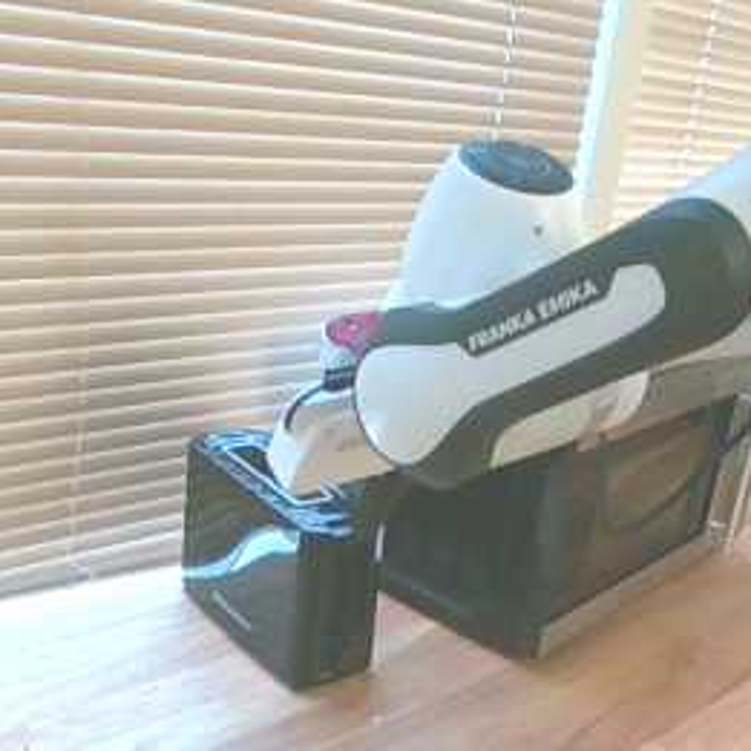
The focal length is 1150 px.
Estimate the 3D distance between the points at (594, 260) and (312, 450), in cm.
29.4
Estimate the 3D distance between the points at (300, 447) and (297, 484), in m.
0.031
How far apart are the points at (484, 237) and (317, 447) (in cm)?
18.0
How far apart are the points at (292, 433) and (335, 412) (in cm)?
3.3
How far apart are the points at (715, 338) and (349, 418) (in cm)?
31.0
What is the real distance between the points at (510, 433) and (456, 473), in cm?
3.6
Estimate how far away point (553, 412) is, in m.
0.622
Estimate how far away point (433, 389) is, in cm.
57.7
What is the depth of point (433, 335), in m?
0.573
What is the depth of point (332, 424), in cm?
72.8
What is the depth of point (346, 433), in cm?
74.3
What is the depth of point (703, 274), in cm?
47.1
